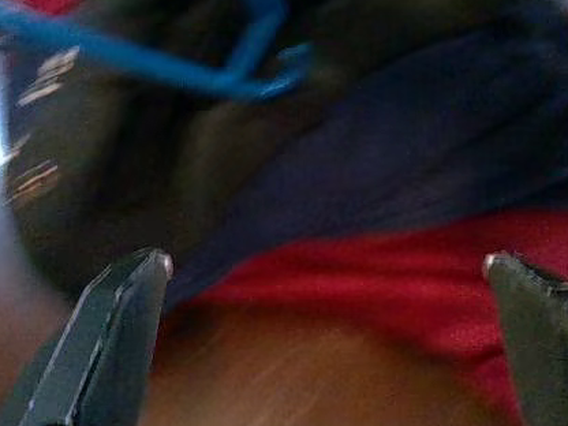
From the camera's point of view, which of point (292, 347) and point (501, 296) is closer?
point (501, 296)

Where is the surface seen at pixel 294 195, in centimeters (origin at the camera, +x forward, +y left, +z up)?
(22.7, -0.4, 0.7)

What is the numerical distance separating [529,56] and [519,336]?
15.4 cm

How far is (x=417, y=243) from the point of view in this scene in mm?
231

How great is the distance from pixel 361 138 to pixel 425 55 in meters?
0.04

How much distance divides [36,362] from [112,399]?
11mm

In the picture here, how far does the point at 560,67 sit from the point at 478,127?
0.134 ft

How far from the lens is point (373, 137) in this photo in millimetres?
222

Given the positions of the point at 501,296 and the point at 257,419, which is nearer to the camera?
the point at 501,296

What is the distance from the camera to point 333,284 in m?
0.24

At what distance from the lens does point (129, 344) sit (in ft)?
0.28

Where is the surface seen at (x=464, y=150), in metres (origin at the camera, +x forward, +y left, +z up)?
(0.224, -0.073, 0.025)

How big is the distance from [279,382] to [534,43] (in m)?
0.17

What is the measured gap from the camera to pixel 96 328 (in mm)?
78

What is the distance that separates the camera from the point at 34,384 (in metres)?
0.07

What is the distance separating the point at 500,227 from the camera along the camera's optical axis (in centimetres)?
23.1

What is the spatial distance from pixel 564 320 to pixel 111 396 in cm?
6.5

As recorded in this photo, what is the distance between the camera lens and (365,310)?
0.773 ft

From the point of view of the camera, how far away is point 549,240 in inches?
8.98

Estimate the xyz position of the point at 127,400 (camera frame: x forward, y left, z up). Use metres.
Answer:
(0.085, 0.023, -0.028)
